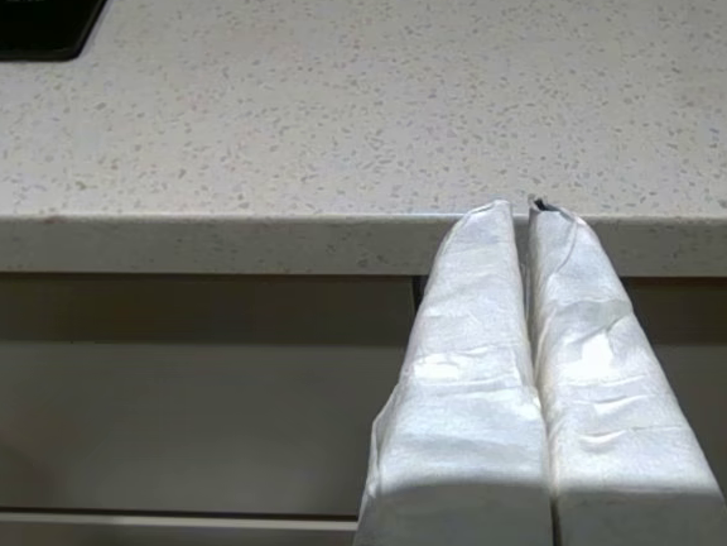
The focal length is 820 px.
Operator: Give the pixel coordinates of the counter. If it isn't there, say "None".
Robot: (514, 72)
Operator: Estimate the camera's range to point (231, 5). Roughly is fine. Tell me briefly.
Robot: About 0.40 m.
Operator: For the log: distance between point (635, 1) and point (441, 49)? Roughly is fine. Tell me briefly.
Robot: About 0.09 m.
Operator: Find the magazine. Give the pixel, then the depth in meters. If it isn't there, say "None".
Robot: None
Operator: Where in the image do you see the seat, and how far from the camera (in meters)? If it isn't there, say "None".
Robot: None
